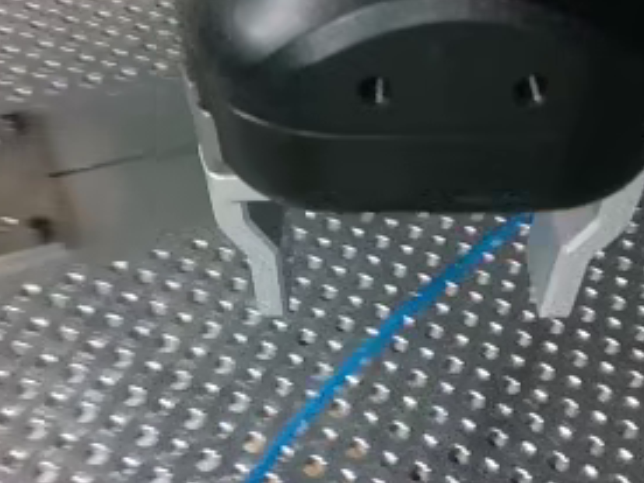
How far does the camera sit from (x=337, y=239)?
0.375 meters

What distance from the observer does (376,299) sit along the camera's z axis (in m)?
0.353

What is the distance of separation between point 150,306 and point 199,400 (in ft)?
0.182

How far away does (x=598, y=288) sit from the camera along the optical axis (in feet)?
1.209

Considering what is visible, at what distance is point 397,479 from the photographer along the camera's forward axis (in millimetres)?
297

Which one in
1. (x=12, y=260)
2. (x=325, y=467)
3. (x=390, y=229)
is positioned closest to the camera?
(x=325, y=467)

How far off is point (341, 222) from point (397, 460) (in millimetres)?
133

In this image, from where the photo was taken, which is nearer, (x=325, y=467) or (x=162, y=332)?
(x=325, y=467)

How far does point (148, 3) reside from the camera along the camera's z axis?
48.6 cm

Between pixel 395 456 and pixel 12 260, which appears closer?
pixel 395 456

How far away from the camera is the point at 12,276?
345 millimetres

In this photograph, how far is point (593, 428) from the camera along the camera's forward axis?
31.8 centimetres

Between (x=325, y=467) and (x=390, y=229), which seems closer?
(x=325, y=467)

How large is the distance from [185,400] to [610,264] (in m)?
0.234

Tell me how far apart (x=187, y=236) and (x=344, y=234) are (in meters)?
0.081

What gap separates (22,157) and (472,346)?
0.254 metres

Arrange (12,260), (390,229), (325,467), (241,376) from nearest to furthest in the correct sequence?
(325,467) → (241,376) → (12,260) → (390,229)

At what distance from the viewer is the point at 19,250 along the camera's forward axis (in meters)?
0.349

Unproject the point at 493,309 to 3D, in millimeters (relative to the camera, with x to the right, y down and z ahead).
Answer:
(87, 34, 356)

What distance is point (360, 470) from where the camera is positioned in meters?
0.298

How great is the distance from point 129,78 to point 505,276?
25.3 cm

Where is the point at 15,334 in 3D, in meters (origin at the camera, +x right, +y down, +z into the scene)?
(-0.137, 0.042, 0.326)

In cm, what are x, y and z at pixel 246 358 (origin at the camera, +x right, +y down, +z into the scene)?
(-3.5, 5.4, 32.7)
